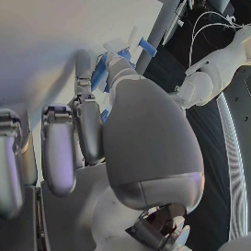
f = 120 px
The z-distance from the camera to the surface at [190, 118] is 176.0 cm.
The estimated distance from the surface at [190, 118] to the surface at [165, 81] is 58.2 cm.
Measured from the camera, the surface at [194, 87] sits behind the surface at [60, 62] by 27.2 cm.
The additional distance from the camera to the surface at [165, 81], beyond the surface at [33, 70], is 172.2 cm.
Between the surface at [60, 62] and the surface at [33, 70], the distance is 2.8 cm.
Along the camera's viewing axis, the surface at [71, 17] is 7.2 cm out.
